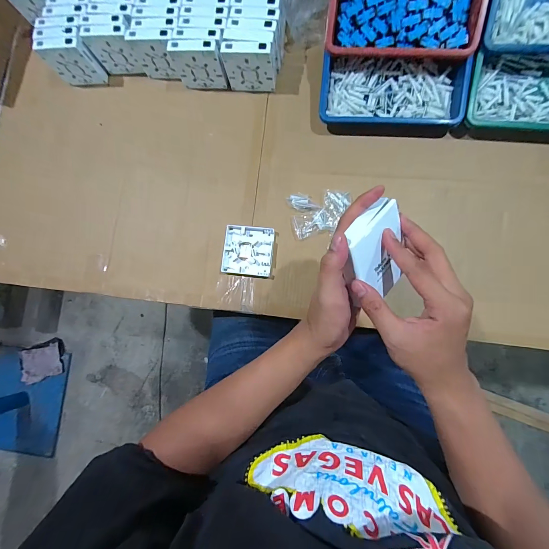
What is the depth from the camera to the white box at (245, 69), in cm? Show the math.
Edge pixels: (222, 63), (276, 63)
Actual size across the line of sight ≈ 9.7 cm
Size in pixels = 276 - 222 = 54 px
Focal length ≈ 290 px
Depth = focal length * actual size / size in pixels = 290 * 9.7 / 54 = 52.1 cm
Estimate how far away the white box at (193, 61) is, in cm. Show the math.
Edge pixels: (168, 41), (227, 89)
Actual size across the line of sight ≈ 14.0 cm
Size in pixels = sqrt((227 - 168)^2 + (89 - 41)^2) = 76 px
Depth = focal length * actual size / size in pixels = 290 * 14.0 / 76 = 53.4 cm
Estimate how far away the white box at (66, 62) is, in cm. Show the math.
Edge pixels: (33, 41), (107, 84)
Actual size across the line of sight ≈ 16.6 cm
Size in pixels = sqrt((107 - 33)^2 + (84 - 41)^2) = 86 px
Depth = focal length * actual size / size in pixels = 290 * 16.6 / 86 = 56.0 cm
